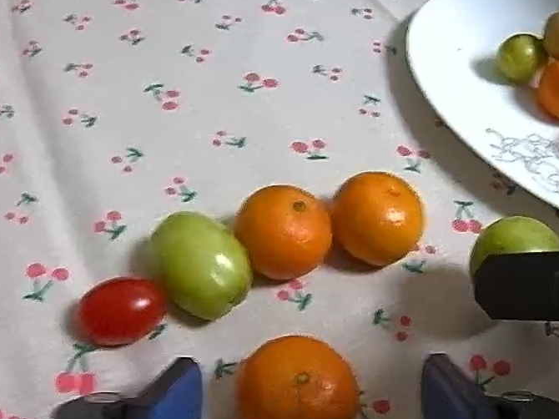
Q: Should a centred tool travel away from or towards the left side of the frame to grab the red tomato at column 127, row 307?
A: towards
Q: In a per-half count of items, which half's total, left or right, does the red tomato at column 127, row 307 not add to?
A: right
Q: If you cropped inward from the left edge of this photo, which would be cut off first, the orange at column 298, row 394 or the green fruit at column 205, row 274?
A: the green fruit
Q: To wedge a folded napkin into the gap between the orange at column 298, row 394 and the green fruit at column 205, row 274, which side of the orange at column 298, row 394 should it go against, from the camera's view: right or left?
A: left
